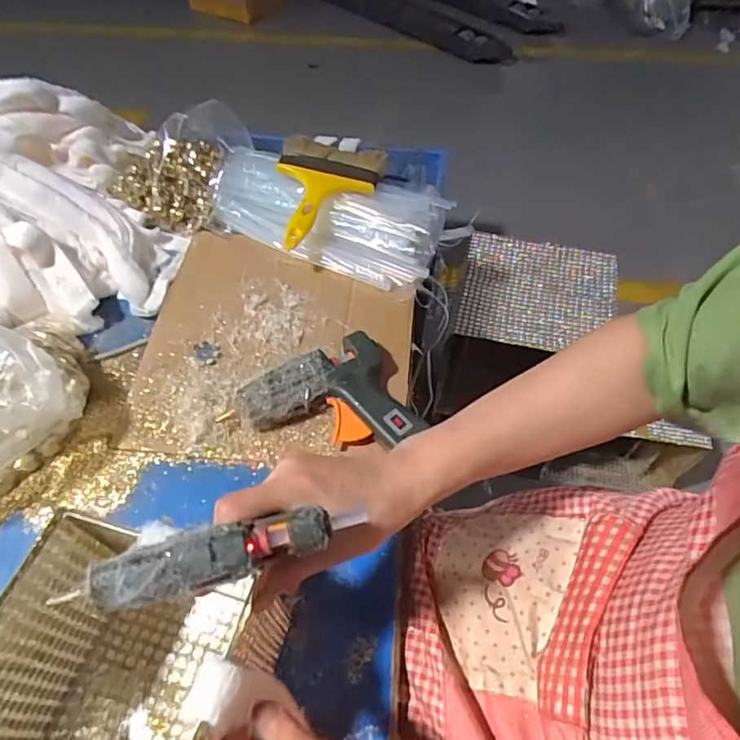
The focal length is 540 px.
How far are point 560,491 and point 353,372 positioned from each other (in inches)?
9.30

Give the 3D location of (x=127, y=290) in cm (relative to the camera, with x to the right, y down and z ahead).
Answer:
(-30.6, -10.0, 68.5)

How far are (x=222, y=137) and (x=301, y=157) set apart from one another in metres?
0.123

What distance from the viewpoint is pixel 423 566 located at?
1.627 ft

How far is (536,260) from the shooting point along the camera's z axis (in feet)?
3.536

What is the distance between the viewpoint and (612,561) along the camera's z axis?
41.3 centimetres

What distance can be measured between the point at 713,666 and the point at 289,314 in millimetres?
519

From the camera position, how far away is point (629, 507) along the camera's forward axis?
0.462 m

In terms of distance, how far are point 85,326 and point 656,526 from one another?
25.60 inches

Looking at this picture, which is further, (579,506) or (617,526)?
(579,506)

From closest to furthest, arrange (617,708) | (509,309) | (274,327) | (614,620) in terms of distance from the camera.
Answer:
(617,708)
(614,620)
(274,327)
(509,309)

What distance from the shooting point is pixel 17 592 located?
1.173 feet

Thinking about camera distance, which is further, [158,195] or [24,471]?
[158,195]

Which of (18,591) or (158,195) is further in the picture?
(158,195)

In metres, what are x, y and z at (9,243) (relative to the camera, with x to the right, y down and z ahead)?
(-0.432, -0.152, 0.648)

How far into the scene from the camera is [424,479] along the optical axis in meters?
0.357

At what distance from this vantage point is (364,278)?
0.688 metres

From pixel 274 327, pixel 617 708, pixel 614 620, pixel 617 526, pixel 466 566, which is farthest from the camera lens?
pixel 274 327

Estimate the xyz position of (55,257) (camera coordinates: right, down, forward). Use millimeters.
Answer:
(-392, -141, 675)

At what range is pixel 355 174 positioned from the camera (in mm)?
773

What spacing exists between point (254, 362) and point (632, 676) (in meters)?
0.462

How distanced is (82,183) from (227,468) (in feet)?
1.609

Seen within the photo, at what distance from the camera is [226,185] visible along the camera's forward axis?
790 mm
